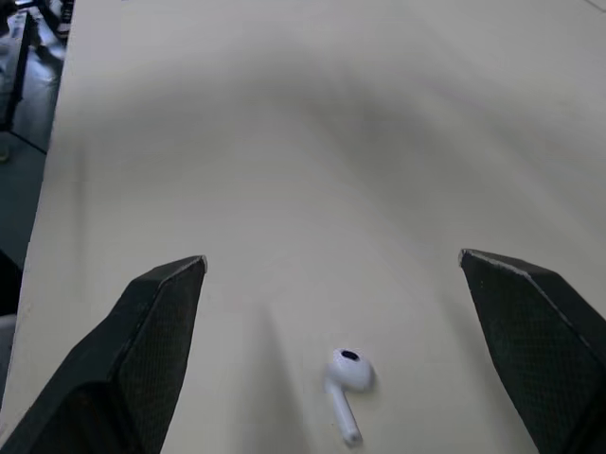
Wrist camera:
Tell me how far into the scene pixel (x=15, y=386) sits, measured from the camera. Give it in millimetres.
144 millimetres
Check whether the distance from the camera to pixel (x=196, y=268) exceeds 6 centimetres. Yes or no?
yes
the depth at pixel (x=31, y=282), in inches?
6.8 inches
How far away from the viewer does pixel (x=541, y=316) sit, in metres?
0.069 metres
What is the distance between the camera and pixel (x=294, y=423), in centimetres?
13.1 centimetres
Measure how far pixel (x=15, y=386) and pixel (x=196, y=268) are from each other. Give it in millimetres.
111 millimetres
